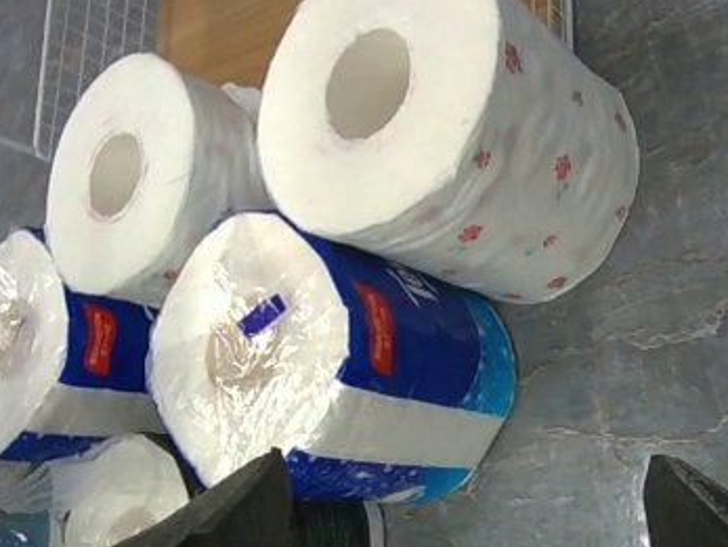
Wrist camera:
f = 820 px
Which one's further back, the point at <374, 397> or the point at <659, 480>?
Answer:
point at <374, 397>
Where along the depth axis is the point at <586, 407>, counting from the camera (centimeters)? Leave out the unit.
Answer:
33.1
Which would the camera see as farther away: the point at <51, 453> or the point at <301, 304>?
Answer:
point at <51, 453>
What's the camera's distance to the point at <267, 237> (centimeters)? Leave out the unit.
Answer:
31.2
